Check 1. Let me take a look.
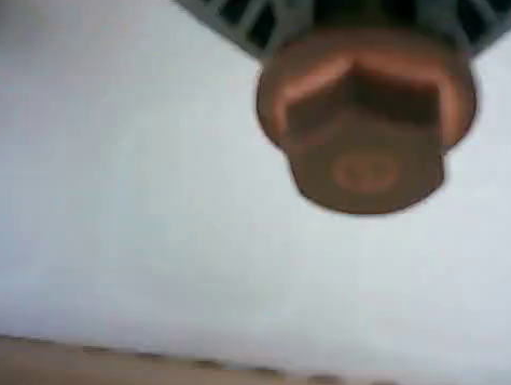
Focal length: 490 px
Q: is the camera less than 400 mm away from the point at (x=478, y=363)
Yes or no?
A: Yes.
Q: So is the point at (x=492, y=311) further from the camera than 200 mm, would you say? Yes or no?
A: Yes.
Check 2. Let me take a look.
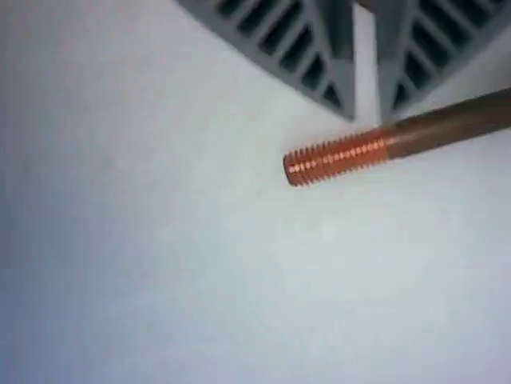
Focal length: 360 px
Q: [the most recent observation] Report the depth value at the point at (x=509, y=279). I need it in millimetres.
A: Maybe 197 mm.
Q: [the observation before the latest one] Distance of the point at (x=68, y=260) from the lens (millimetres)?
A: Looks like 269 mm.
